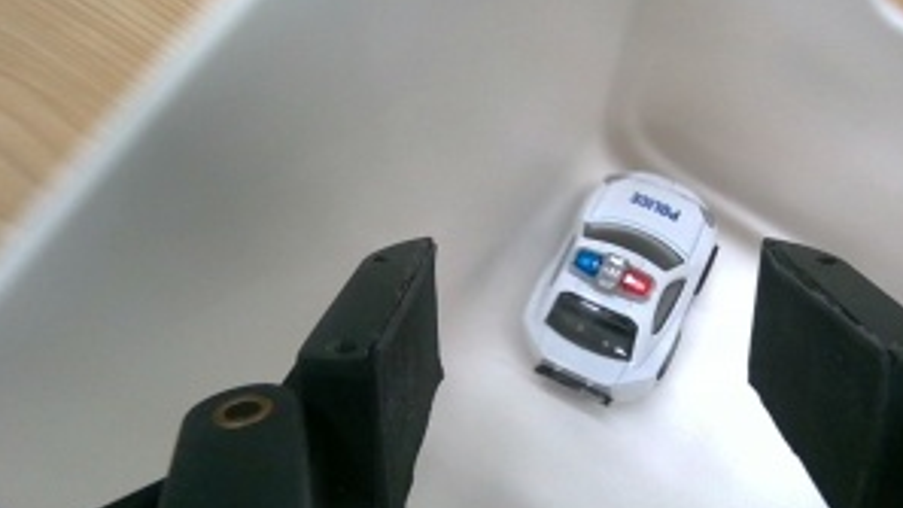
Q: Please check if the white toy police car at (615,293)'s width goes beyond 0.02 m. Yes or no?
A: Yes
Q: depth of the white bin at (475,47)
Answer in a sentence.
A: The z-distance from the camera to the white bin at (475,47) is 0.114 m.
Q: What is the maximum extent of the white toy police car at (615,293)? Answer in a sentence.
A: The physical length of the white toy police car at (615,293) comes to roughly 0.063 m.
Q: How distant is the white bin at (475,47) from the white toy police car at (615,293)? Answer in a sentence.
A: The distance from the white toy police car at (615,293) to the white bin at (475,47) is 0.081 m.
